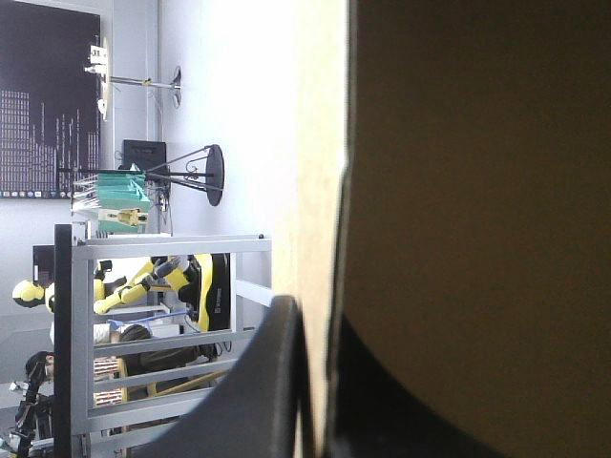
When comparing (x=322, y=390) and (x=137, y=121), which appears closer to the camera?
(x=322, y=390)

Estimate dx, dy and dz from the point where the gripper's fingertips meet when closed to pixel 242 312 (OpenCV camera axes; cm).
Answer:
(-40.1, 69.5, 309.1)

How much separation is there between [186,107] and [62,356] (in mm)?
3032

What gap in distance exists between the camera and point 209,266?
3.30 metres

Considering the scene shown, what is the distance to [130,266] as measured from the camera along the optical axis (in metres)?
3.63

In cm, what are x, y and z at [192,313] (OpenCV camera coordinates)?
(-81.3, 80.2, 351.7)

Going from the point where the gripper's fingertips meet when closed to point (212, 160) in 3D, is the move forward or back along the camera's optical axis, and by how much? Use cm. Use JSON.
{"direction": "forward", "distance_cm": 341.9}

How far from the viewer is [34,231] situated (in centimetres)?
415.9

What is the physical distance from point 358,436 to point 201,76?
12.920 ft

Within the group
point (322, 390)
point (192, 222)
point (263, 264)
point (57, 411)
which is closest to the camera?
point (322, 390)

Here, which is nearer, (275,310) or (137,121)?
(275,310)

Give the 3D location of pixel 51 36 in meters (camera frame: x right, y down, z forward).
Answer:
(-2.197, -1.486, 4.184)

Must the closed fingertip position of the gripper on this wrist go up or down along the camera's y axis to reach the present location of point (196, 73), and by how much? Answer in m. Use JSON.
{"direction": "up", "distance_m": 1.117}

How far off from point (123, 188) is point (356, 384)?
3.66 metres

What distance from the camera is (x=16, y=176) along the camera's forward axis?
410.3 centimetres

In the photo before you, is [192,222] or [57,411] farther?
[192,222]

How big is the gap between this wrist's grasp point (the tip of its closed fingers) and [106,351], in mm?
3120

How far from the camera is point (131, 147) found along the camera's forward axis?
4421mm

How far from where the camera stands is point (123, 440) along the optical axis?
1.79 meters

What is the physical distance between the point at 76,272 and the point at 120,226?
2016mm

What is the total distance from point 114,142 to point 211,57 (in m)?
1.53

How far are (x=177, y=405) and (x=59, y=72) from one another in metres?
3.52

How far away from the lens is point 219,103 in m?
3.42

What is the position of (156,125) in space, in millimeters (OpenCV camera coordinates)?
(-1451, -802, 4720)

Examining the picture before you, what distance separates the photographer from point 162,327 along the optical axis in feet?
12.22

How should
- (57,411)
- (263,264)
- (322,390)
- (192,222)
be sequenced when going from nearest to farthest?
(322,390) → (57,411) → (263,264) → (192,222)

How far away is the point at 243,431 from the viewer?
64 millimetres
